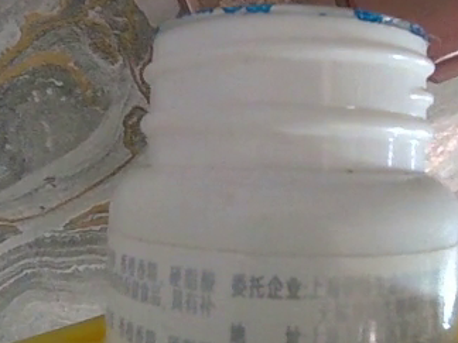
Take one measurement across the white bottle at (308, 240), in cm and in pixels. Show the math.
True span ≈ 4.1 cm
Edges: (109, 235), (456, 244)
Span in pixels = √((456 - 109)² + (244 - 235)²) = 347 px
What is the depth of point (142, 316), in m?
0.061
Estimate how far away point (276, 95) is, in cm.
6.0
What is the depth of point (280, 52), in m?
0.060
